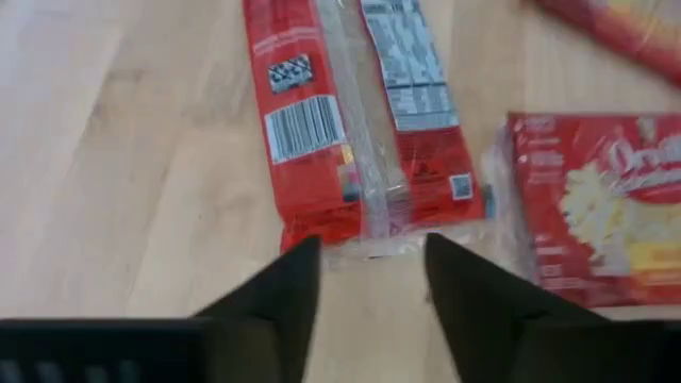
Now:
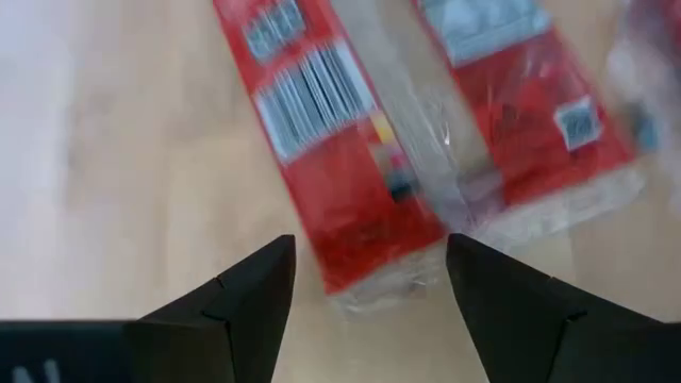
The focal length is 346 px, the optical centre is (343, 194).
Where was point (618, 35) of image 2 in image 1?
[489, 144]
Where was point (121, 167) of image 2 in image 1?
[140, 129]
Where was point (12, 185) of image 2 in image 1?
[39, 116]
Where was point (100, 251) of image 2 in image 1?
[105, 186]
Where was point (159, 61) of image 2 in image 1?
[191, 62]
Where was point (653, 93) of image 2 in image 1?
[500, 183]
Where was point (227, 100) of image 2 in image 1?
[236, 106]
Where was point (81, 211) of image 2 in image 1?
[97, 152]
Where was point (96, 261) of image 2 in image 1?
[99, 192]
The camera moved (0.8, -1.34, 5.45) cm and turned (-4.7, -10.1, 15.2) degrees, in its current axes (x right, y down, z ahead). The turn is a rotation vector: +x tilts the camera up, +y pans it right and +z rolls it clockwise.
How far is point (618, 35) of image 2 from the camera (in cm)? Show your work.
In image 1: (489, 144)
Lens distortion: small
With the camera's turn undone = (489, 144) rotated by (4.7, 10.1, -15.2) degrees = (546, 59)
Parallax in x = 546 - 618 = -72 px
Pixels from centre = 546 - 343 = 203 px
Depth = (focal length × move right - pixels from centre × move ahead) / parallax = (346 × 0.8 - 203 × 5.45) / (-72) = (276.8 - 1106.35) / (-72) = -829.55 / (-72) = 11.5 cm
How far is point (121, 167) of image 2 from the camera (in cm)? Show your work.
In image 1: (140, 129)
Lens distortion: small
With the camera's turn undone = (140, 129) rotated by (4.7, 10.1, -15.2) degrees = (200, 150)
Parallax in x = 200 - 121 = 79 px
Pixels from centre = 200 - 343 = -143 px
Depth = (focal length × move right - pixels from centre × move ahead) / parallax = (346 × 0.8 - (-143) × 5.45) / 79 = (276.8 - (-779.35)) / 79 = 1056.15 / 79 = 13.4 cm
